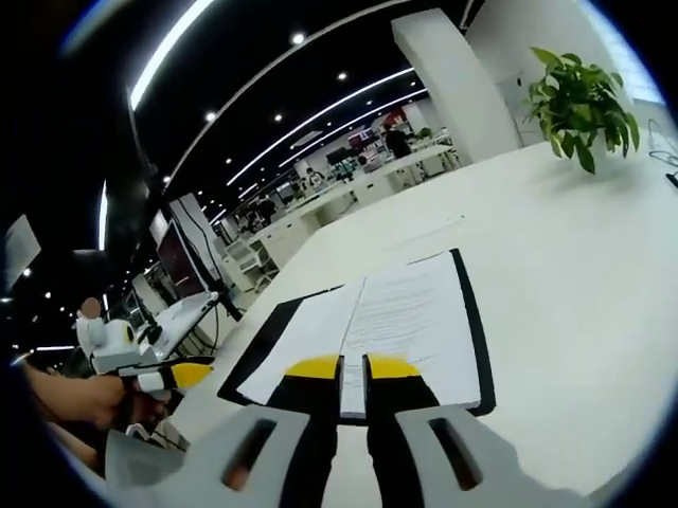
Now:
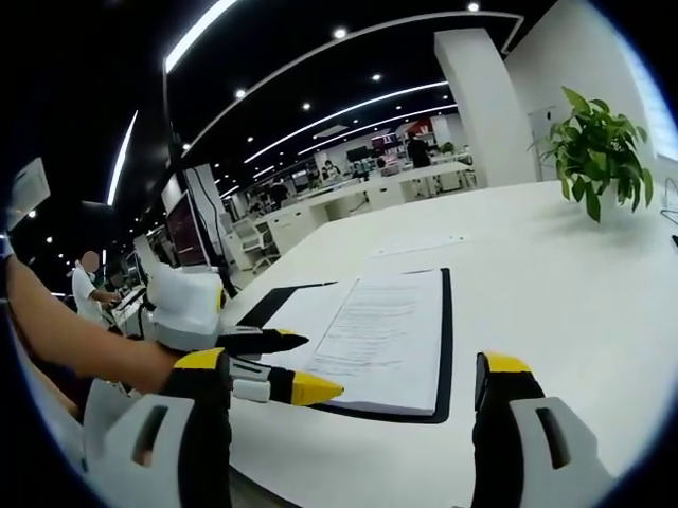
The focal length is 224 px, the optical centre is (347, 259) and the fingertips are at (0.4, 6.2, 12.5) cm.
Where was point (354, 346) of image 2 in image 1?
[378, 349]
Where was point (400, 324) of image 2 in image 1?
[422, 316]
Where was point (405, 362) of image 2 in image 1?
[438, 355]
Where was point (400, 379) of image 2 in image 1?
[438, 374]
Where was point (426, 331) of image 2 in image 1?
[451, 318]
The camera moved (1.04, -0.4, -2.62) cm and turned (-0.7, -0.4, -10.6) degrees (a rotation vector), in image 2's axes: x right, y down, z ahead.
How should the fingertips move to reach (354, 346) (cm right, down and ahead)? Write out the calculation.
Same point in image 1: (378, 349)
Lens distortion: small
With the camera's turn undone = (378, 349) rotated by (0.7, 0.4, 10.6) degrees = (363, 350)
Shift in x = 363 - 354 = 9 px, too small to triangulate
Depth ≈ 30.9 cm
Right of the camera ≈ 1.0 cm
Down from the camera ≈ 12.7 cm
From the fingertips = (right, down, depth) - fingertips = (1.0, 12.7, 30.9) - (0.4, 6.2, 12.5) = (0.6, 6.5, 18.4) cm
If I closed now, would that point be between the fingertips? no
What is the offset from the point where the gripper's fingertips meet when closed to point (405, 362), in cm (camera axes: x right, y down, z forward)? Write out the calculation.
Same point in image 1: (438, 355)
Lens distortion: too large to triangulate
Depth ≈ 24.9 cm
Right of the camera ≈ 7.1 cm
Down from the camera ≈ 12.7 cm
From the fingertips = (right, down, depth) - fingertips = (7.1, 12.7, 24.9) - (0.4, 6.2, 12.5) = (6.7, 6.5, 12.4) cm
If I closed now, would that point be between the fingertips? no
